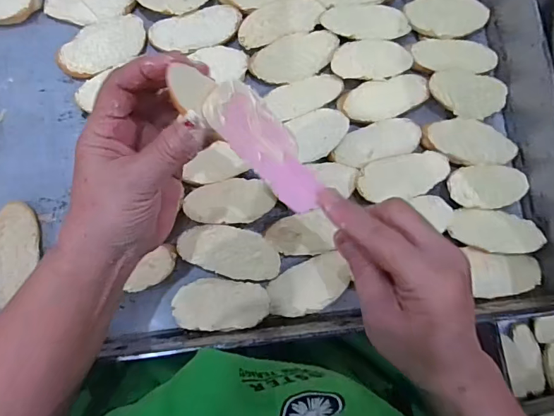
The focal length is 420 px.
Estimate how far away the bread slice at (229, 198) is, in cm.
39.2
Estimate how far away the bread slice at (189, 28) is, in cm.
42.6
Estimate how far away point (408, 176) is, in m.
0.401
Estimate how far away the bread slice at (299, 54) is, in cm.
42.7
